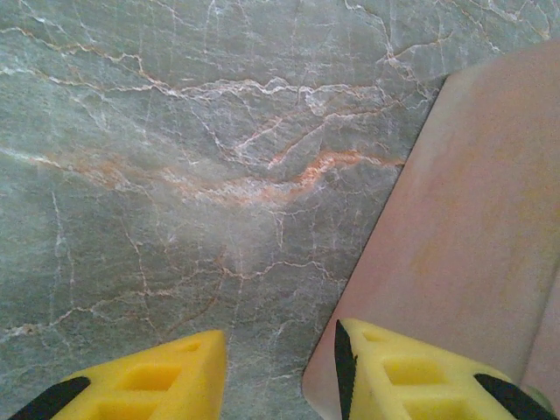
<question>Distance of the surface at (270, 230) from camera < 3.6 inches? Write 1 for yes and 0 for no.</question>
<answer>0</answer>
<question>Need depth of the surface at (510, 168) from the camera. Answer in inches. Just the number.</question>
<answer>4.5</answer>
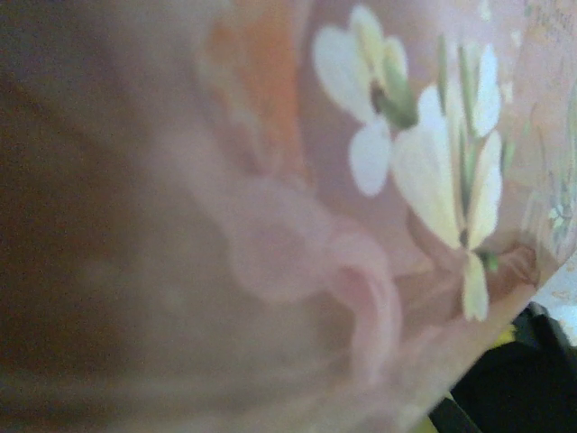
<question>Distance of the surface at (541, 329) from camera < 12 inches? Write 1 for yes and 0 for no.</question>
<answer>1</answer>
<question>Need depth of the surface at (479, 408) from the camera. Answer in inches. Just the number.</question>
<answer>5.8</answer>
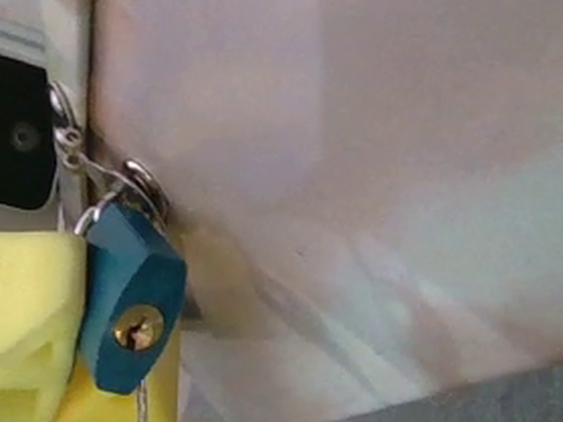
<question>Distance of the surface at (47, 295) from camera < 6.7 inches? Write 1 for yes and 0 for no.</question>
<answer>1</answer>
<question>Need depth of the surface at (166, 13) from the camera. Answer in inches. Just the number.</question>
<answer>4.0</answer>
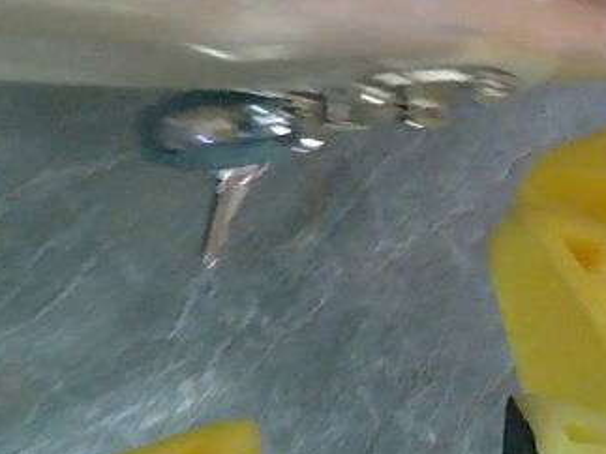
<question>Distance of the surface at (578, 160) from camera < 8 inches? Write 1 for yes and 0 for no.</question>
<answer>1</answer>
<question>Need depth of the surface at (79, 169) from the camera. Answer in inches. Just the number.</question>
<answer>5.1</answer>
